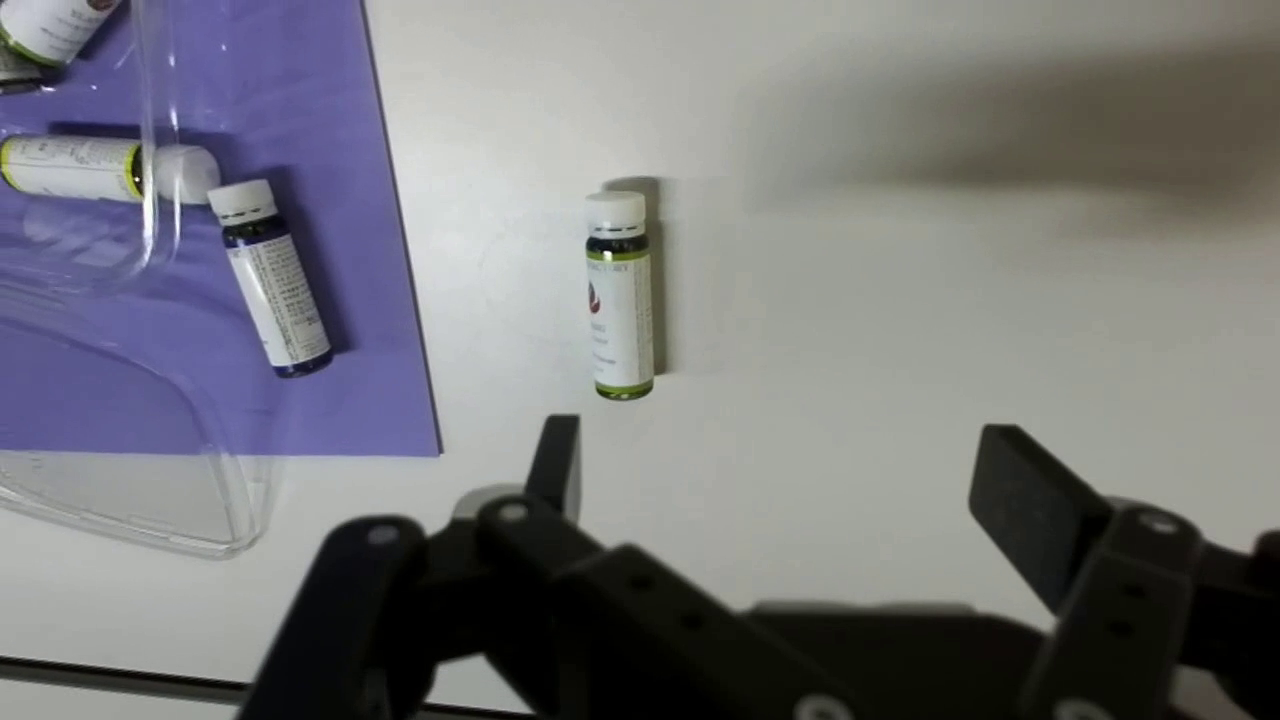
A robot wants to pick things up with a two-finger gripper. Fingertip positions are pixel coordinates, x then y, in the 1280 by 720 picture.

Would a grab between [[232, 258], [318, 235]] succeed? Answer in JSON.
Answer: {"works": true}

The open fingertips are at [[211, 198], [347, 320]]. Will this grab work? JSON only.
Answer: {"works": false, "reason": "slips"}

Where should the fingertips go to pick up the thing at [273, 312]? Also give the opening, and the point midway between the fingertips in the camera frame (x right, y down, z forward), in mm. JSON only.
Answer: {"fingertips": [[223, 298], [343, 220]], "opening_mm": 70, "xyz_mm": [-149, -42, 301]}

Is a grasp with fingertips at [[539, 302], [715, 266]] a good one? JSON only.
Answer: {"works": true}

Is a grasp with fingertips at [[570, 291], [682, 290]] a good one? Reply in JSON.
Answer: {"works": true}

